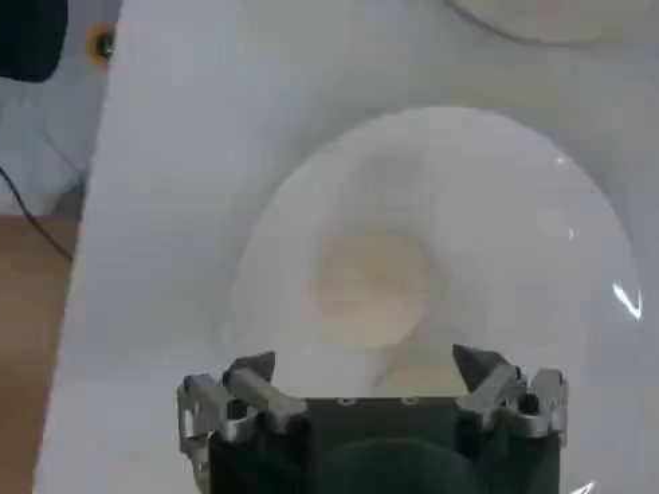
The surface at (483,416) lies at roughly 12.6 cm from the camera.
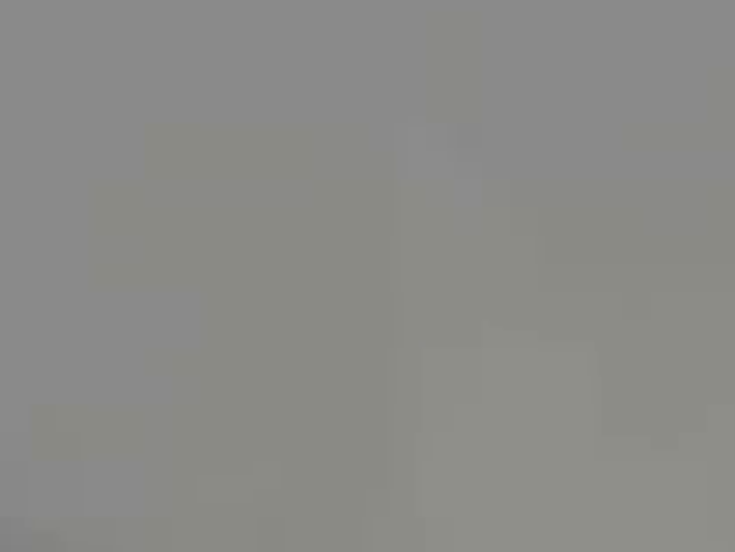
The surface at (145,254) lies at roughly 63.9 cm from the camera.
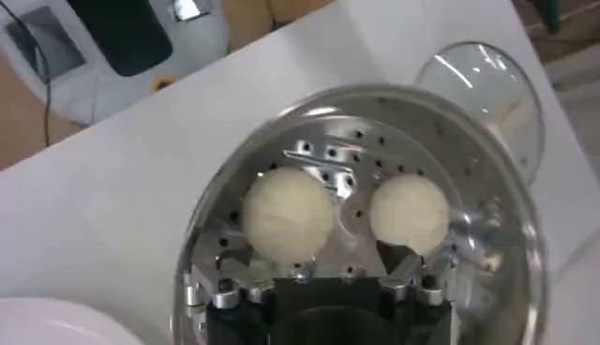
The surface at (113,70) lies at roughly 79.3 cm from the camera.
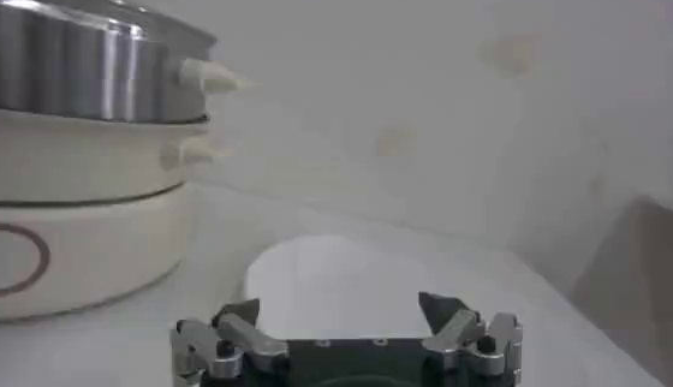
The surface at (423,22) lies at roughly 62.7 cm from the camera.
